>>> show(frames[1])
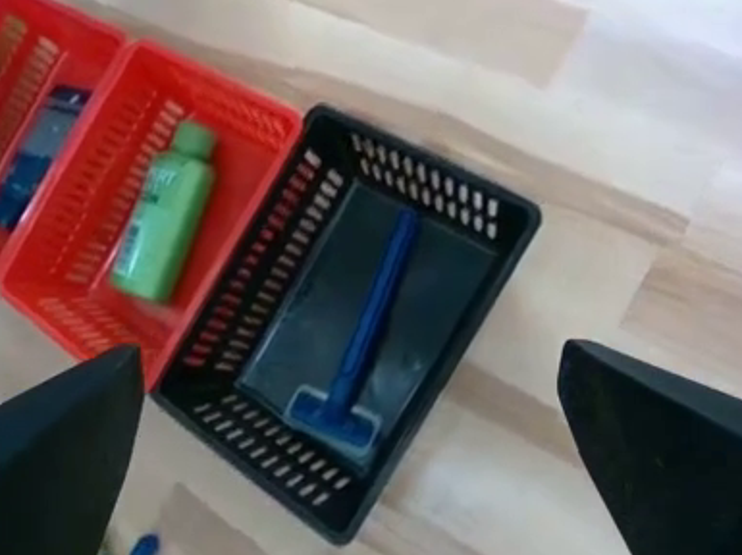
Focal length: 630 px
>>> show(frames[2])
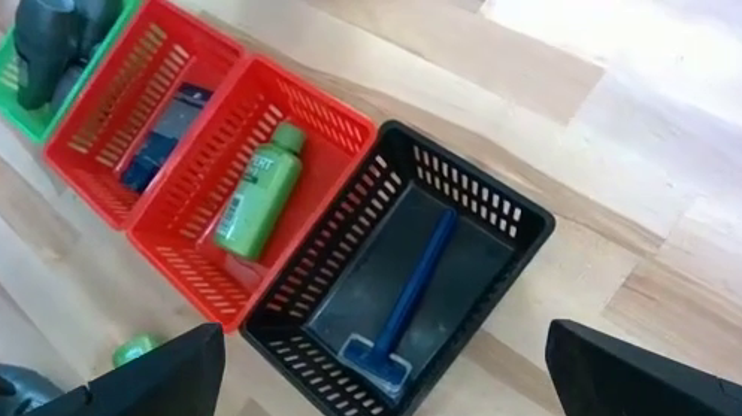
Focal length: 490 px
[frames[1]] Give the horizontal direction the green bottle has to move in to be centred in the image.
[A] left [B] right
[B]
